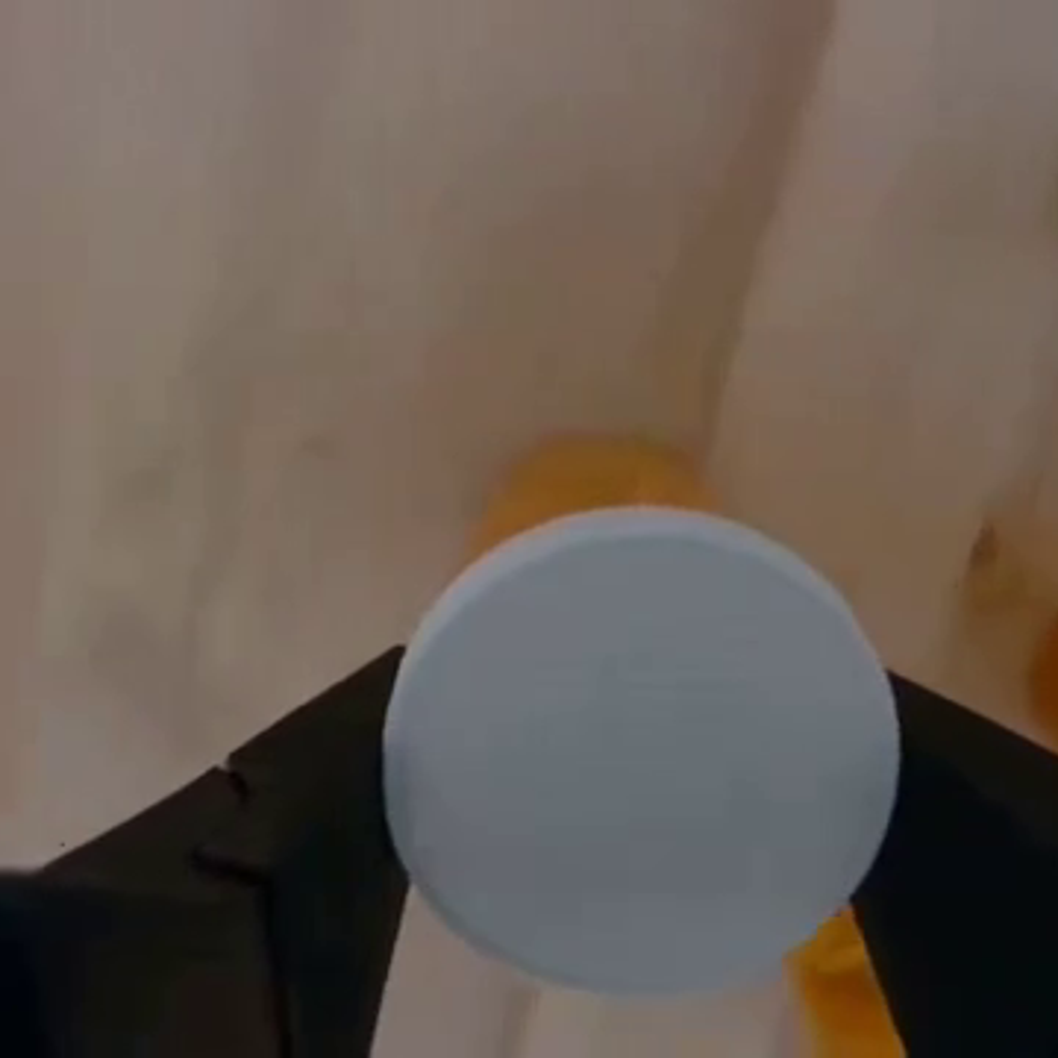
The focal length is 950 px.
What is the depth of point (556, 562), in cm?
7.7
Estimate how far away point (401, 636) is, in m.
0.150
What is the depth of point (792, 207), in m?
0.135
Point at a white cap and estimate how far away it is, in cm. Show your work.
Location: (642, 733)
Edges: (386, 750), (897, 750)
Apparent size = 897 - 386 = 511 px
Real size ≈ 4.3 cm
Depth = focal length × real size / apparent size = 950 × 4.3 / 511 = 8.0 cm
